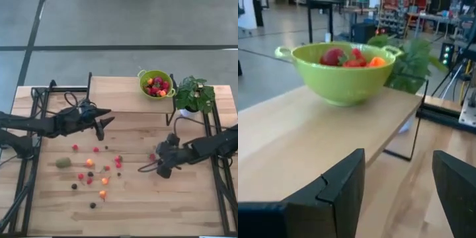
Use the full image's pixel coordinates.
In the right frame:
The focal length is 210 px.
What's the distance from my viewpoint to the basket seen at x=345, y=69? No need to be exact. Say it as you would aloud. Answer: Twenty-five centimetres
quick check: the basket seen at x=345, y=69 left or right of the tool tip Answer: Left
